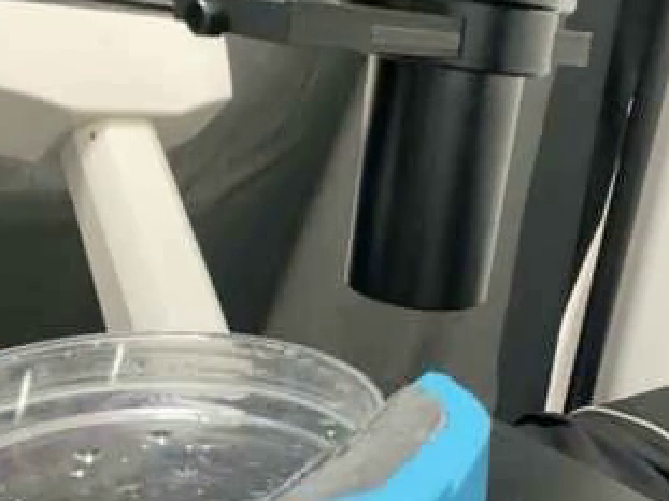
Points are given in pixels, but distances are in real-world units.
As the crow flies, pixel (205, 170) to pixel (667, 65) is 434 millimeters.
Of the two, pixel (667, 65) and pixel (171, 104), the one nearest the camera is pixel (171, 104).
The distance from the camera to pixel (394, 259) is 274 millimeters.
The Euclidean distance from pixel (508, 18) to pixel (394, 259) measures 72 millimeters.
